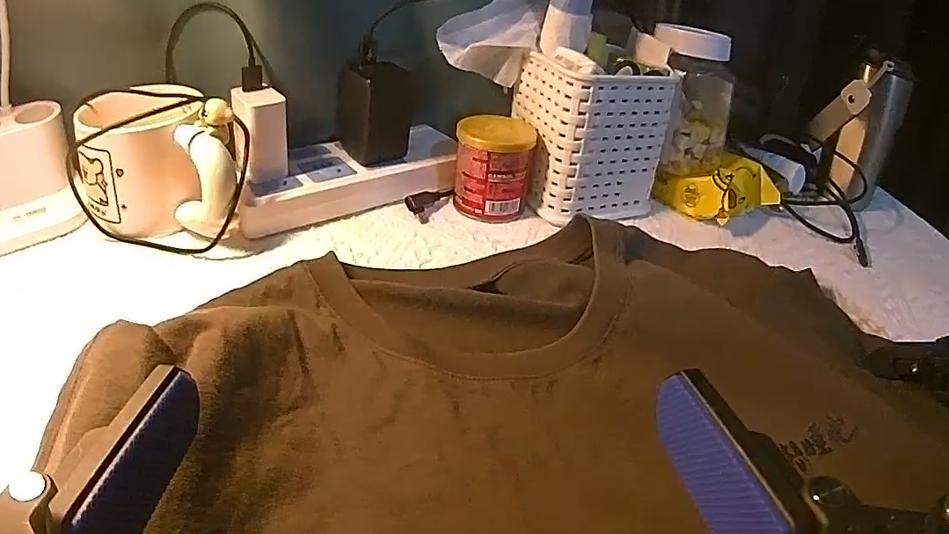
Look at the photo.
To grasp the red can at (493, 169), what opening width is needed in centimeters?
Answer:
5.4
What size is the red can at (493, 169) along its longest edge in centimeters?
Answer:
7.9
What's farther from the viewpoint: the cream mug at (135, 164) or the red can at (493, 169)?
Answer:
red can
I need to know which of the brown T-shirt at (477, 472) and the power strip at (328, 187) is farther from the camera.
Answer:
power strip
